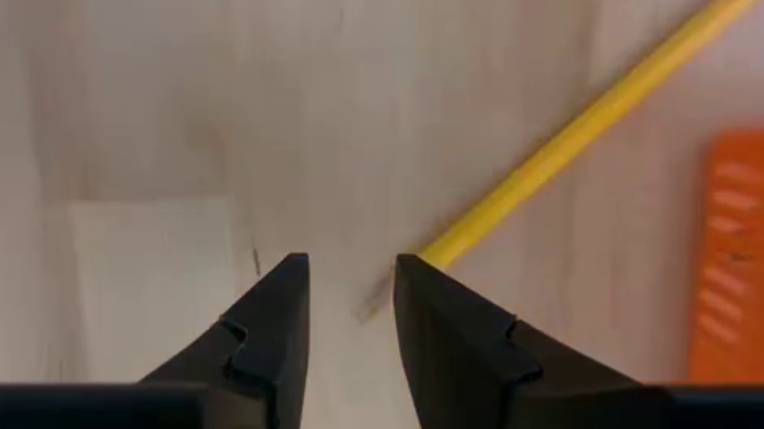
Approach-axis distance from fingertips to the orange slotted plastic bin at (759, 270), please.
roughly 12 mm
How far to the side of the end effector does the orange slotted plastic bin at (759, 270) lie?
right: 96 mm
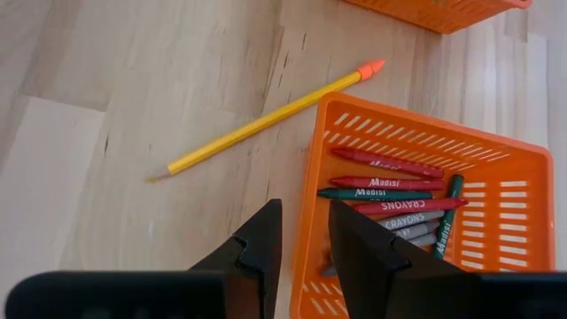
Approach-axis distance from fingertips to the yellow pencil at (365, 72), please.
roughly 124 mm
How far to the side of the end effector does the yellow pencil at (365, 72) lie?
right: 50 mm
